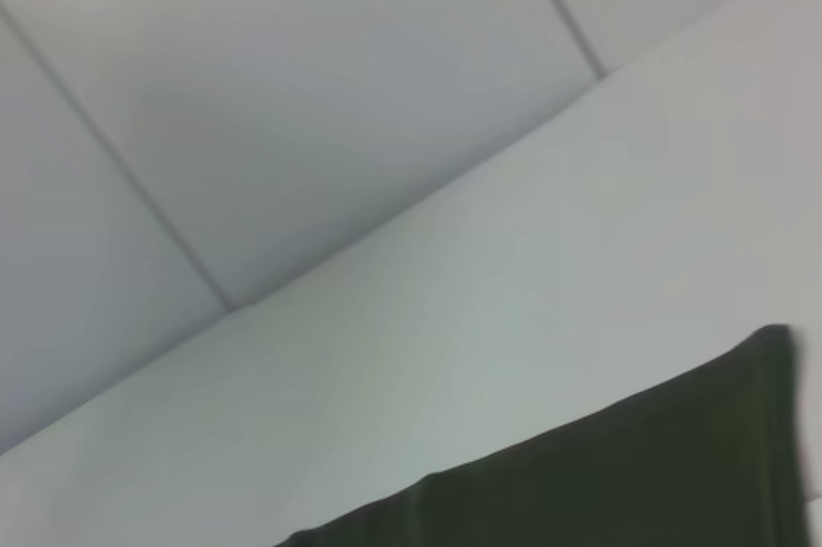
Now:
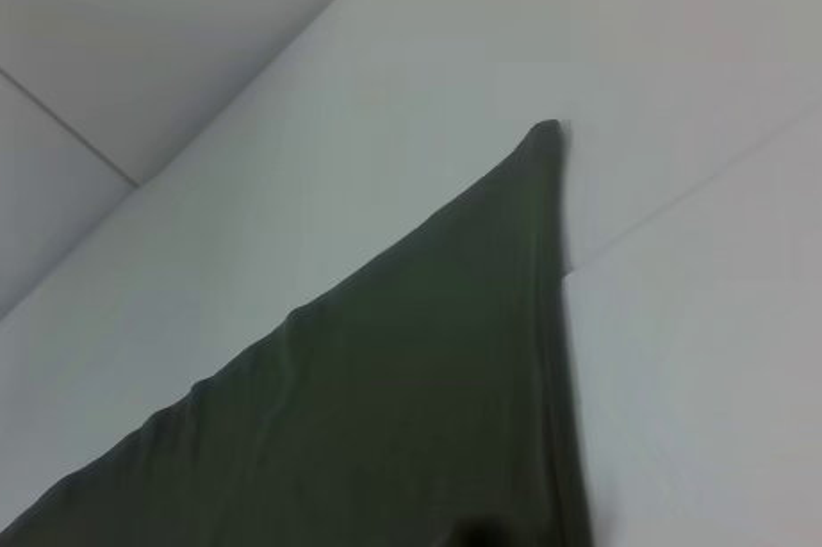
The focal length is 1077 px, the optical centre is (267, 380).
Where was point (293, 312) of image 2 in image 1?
[427, 477]
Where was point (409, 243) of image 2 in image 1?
[585, 428]
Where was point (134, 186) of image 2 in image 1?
[231, 308]
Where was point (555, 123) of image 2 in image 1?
[786, 328]
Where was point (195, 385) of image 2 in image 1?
[295, 534]
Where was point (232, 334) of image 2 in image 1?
[344, 486]
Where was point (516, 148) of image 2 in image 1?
[732, 348]
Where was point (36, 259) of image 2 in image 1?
[112, 362]
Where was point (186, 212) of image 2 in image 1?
[290, 345]
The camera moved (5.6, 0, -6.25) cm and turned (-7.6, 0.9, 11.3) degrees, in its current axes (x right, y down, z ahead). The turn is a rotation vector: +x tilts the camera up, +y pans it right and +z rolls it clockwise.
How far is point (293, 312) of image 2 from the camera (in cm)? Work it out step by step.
In image 1: (427, 477)
Lens distortion: small
Without the rotation = (427, 477) rotated by (7.6, -0.9, -11.3) degrees = (411, 303)
Disparity in x = 411 - 293 = 118 px
Pixels from centre = 411 - 267 = 144 px
Depth = (focal length * move right - pixels from centre * move ahead) / disparity = (1077 * 5.6 - 144 * (-6.25)) / 118 = (6031.2 - (-900)) / 118 = 6931.2 / 118 = 58.7 cm
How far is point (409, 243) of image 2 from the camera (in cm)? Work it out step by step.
In image 1: (585, 428)
Lens distortion: small
Without the rotation = (585, 428) rotated by (7.6, -0.9, -11.3) degrees = (558, 224)
Disparity in x = 558 - 409 = 149 px
Pixels from centre = 558 - 267 = 291 px
Depth = (focal length * move right - pixels from centre * move ahead) / disparity = (1077 * 5.6 - 291 * (-6.25)) / 149 = (6031.2 - (-1818.75)) / 149 = 7849.95 / 149 = 52.7 cm
